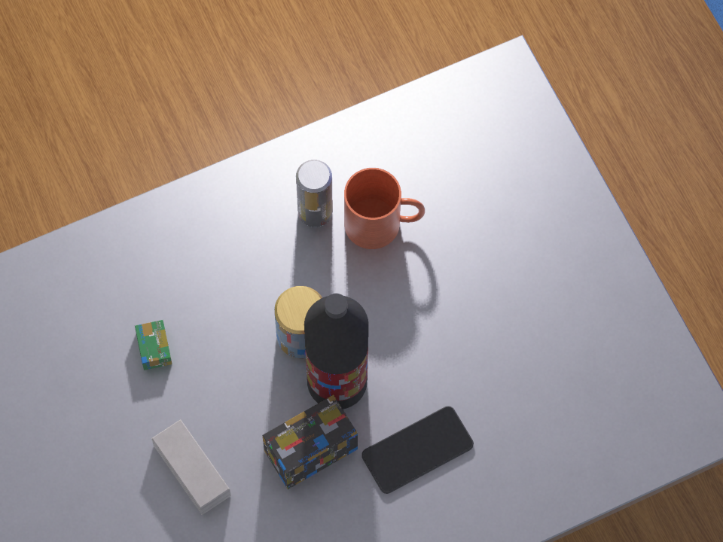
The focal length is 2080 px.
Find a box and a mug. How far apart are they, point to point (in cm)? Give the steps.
Box: pixel (153, 345), depth ≈ 303.2 cm
Mug: pixel (375, 208), depth ≈ 314.5 cm
Gap in the image plane ≈ 38.3 cm
Depth gap = 314.5 − 303.2 = 11.3 cm
Straight-line distance = √(gap in the image plane² + depth gap²) = √(38.3² + 11.3²) = 39.9 cm
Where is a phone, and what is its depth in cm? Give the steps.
Pixel: (417, 449)
Edge pixels: (371, 474), (463, 424)
Apparent span = √((463 − 371)² + (474 − 424)²) = 105 px
Actual span ≈ 15.3 cm
Distance from the camera = focal length × actual span ÷ apparent span = 2080 × 15.3 ÷ 105 = 303.1 cm
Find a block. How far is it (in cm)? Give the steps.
Pixel: (191, 467)
Edge pixels: (164, 429), (217, 504)
Apparent span = √((217 − 164)² + (504 − 429)²) = 92 px
Actual span ≈ 13.3 cm
Distance from the camera = focal length × actual span ÷ apparent span = 2080 × 13.3 ÷ 92 = 300.7 cm
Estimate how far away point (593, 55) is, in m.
3.980
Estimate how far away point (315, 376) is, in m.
2.923
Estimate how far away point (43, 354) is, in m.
3.057
